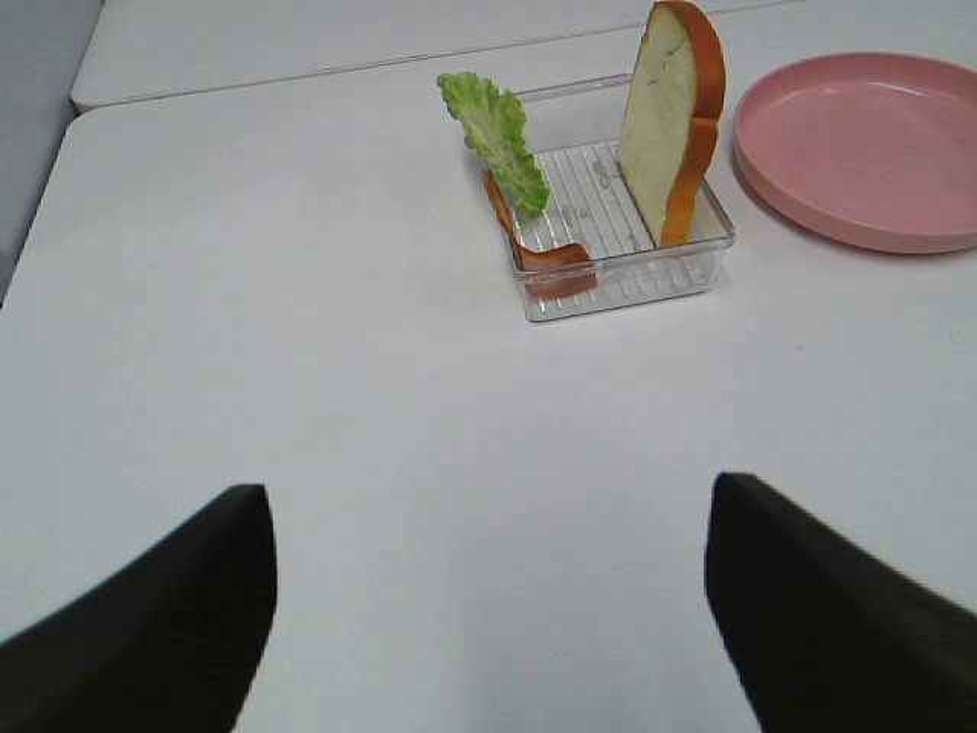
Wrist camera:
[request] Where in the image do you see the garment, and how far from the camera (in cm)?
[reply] not in view
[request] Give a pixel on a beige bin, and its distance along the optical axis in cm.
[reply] not visible
